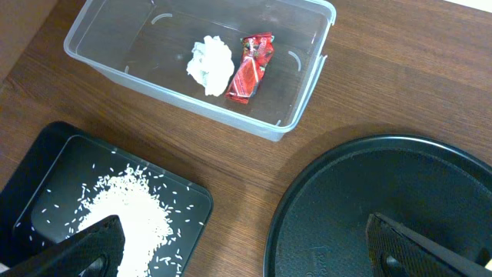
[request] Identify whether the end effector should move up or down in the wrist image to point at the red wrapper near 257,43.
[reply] Up
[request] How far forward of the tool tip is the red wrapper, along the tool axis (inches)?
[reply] 13.6 inches
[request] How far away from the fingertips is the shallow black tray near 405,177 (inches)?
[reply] 13.5 inches
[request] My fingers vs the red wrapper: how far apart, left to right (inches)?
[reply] 0.7 inches right
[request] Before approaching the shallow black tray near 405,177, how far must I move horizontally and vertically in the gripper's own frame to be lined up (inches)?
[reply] 8.9 inches right, 5.1 inches down
